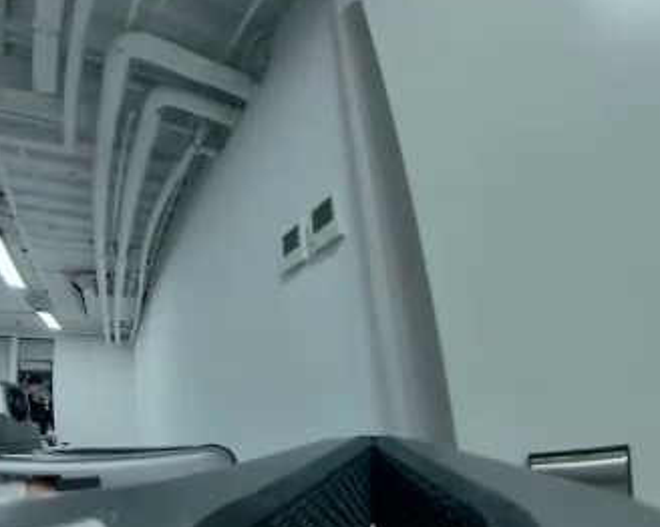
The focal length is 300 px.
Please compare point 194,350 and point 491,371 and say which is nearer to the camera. Point 491,371.
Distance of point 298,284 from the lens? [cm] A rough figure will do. 55 cm.
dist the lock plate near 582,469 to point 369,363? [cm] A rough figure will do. 28 cm.
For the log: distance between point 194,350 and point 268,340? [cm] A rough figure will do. 64 cm.
